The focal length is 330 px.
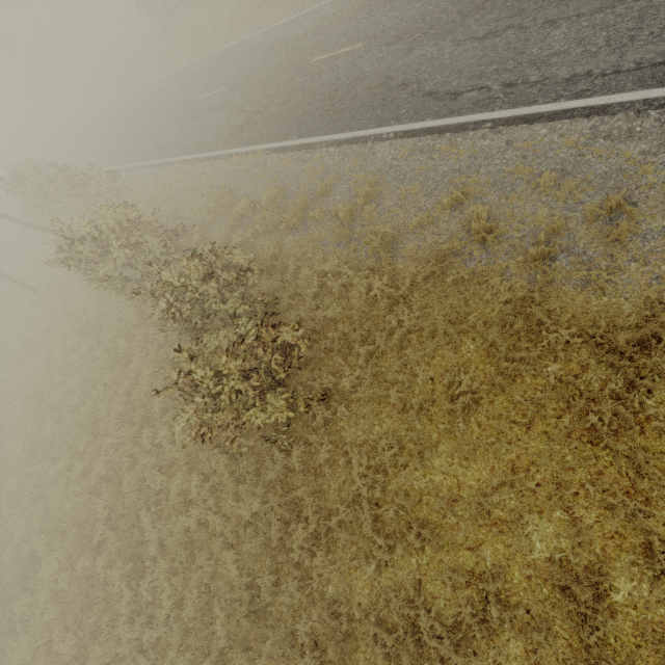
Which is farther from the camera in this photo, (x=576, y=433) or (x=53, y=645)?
(x=53, y=645)

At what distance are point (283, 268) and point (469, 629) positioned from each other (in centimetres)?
832

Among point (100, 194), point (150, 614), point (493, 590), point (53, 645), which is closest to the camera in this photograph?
point (493, 590)

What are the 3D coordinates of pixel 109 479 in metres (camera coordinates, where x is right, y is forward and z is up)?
(-6.73, 10.04, -4.44)

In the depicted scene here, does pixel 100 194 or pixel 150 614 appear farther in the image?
pixel 100 194

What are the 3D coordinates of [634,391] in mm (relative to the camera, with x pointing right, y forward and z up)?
(4241, 4672, -825)

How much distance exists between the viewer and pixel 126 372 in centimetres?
1116

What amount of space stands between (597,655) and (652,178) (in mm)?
6941

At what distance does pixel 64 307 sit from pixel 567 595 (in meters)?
19.6

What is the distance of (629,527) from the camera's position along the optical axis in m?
4.37

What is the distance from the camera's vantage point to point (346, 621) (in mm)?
5477

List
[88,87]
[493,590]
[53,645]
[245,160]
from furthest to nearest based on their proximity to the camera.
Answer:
[88,87] > [245,160] > [53,645] > [493,590]

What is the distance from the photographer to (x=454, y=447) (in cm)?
562

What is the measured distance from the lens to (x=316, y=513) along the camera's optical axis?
653 centimetres

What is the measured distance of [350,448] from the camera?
641cm

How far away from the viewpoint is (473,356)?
19.8 ft

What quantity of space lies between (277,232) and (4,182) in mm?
16945

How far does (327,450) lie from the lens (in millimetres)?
6508

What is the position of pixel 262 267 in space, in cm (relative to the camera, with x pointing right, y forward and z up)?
(-192, 909, 178)

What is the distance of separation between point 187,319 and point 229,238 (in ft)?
14.7

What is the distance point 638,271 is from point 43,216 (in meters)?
24.9

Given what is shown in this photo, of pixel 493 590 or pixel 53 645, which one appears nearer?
pixel 493 590

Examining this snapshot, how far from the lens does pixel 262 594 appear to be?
614cm
